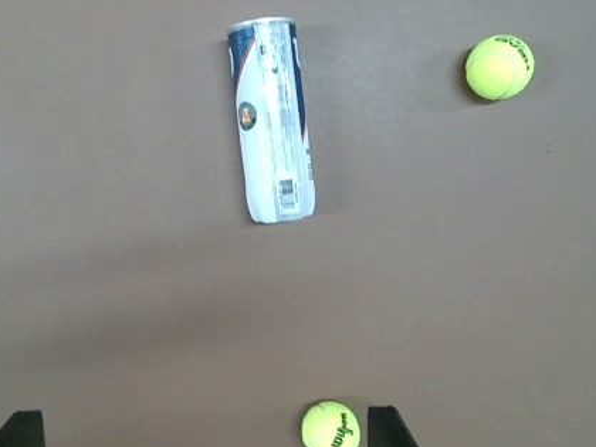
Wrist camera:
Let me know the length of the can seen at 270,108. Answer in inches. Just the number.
8.2
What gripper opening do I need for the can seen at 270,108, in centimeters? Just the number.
7.2
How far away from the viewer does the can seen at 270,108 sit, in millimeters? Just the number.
566
